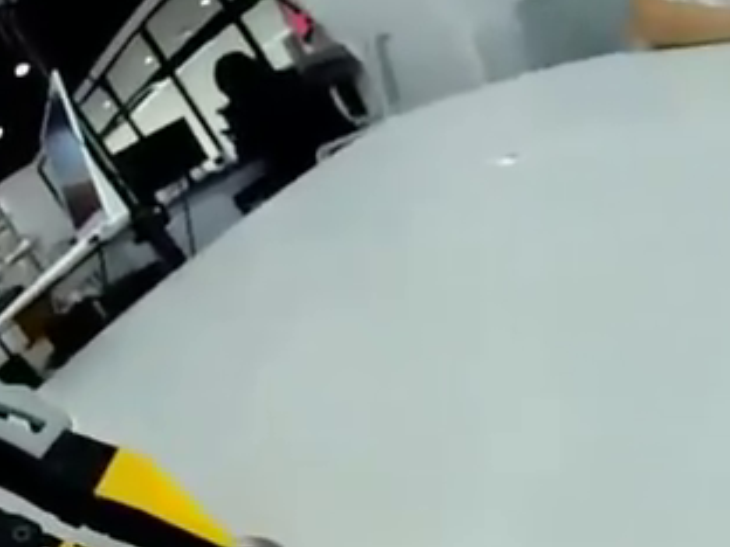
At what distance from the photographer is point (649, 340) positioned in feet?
0.53

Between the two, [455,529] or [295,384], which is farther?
[295,384]

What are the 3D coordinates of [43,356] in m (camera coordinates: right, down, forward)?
(-1.662, 0.393, 2.150)

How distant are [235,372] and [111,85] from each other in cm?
382.6

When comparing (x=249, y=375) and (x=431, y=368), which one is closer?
(x=431, y=368)

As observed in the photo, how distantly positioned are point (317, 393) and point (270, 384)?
3.8 centimetres

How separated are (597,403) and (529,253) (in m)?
0.12

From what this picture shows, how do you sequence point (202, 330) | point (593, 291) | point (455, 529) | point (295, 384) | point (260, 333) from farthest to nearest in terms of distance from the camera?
point (202, 330), point (260, 333), point (295, 384), point (593, 291), point (455, 529)

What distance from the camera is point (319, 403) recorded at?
21.6cm

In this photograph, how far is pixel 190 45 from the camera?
9.509 feet

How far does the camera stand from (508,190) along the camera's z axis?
0.34 m

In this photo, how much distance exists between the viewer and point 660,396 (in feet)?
0.45

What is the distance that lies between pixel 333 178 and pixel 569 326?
0.50 meters

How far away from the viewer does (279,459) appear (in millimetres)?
191

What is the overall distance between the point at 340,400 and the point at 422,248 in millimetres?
135

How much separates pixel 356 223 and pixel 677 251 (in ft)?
0.91

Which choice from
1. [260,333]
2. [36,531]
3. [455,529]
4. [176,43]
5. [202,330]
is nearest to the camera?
[36,531]

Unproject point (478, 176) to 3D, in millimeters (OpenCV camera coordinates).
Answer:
(94, -80, 392)

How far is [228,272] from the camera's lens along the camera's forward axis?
48.3 cm

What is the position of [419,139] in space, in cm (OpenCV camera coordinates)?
(7.5, -17.5, 62.6)

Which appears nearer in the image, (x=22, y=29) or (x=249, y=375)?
(x=249, y=375)

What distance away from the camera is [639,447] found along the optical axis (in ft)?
0.41

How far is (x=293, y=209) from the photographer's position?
0.59m
